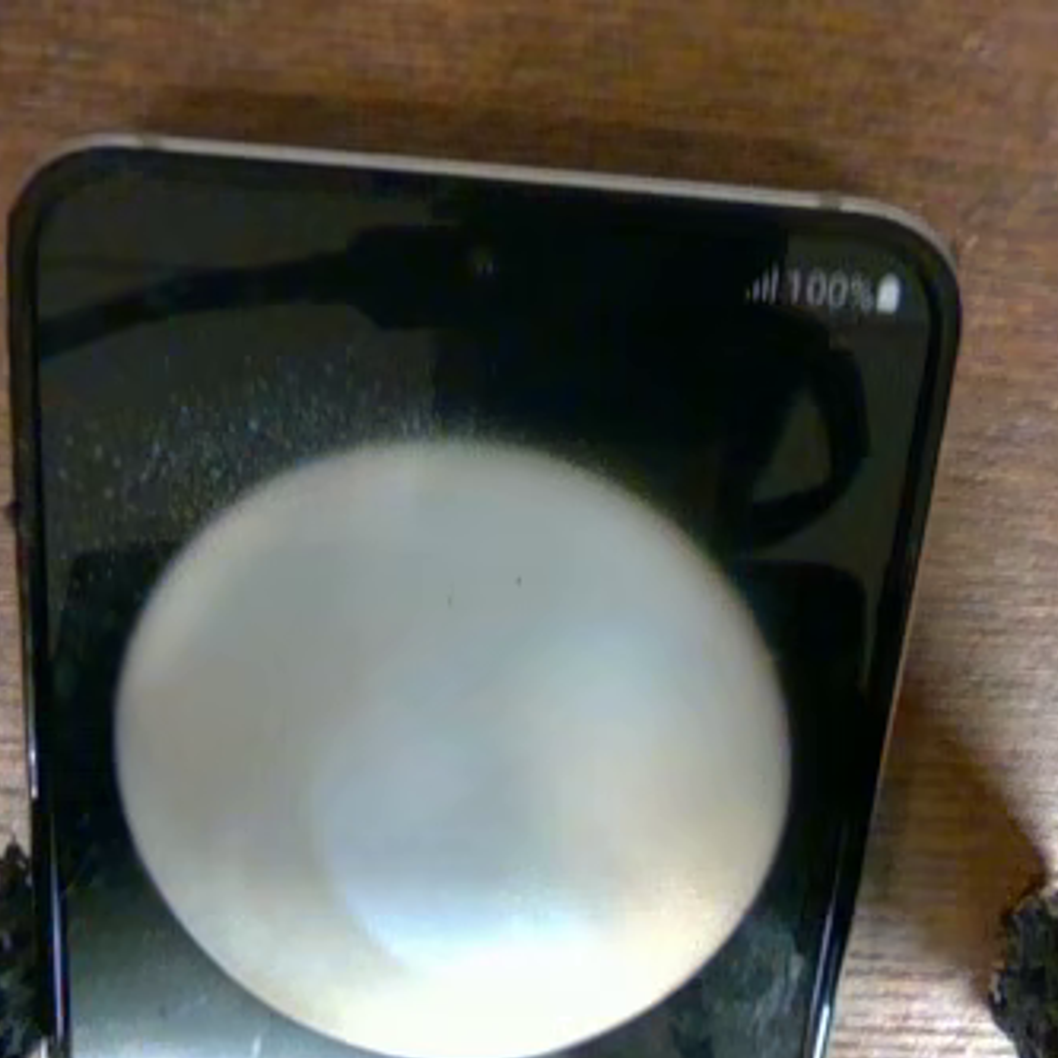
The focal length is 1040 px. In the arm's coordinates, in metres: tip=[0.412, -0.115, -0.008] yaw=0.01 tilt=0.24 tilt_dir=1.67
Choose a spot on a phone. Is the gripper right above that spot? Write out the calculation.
Phone: pixel (290, 303)
Spot straight below the gripper: (541, 938)
Gap right in the picture ≈ -0.019 m
Gap up in the picture ≈ 0.056 m
Picture right, in the arm's axes = (cos(yaw), sin(yaw)) = (cos(0.01), sin(0.01)) = (1.000, 0.010)
Picture up, in the arm's axes = (-sin(yaw), cos(yaw)) = (-0.010, 1.000)
Move = gap right · picture right + gap up · picture up = -0.019 · (1.000, 0.010) + 0.056 · (-0.010, 1.000) = (-0.020, 0.056) m
New position = tip + move = (0.412, -0.115) + (-0.020, 0.056) = (0.392, -0.059) m
Distance to move = √((-0.020)² + 0.056²) = 0.059 m
Lined up (within 0.02 m)? 0.059 ≥ 0.02, so no
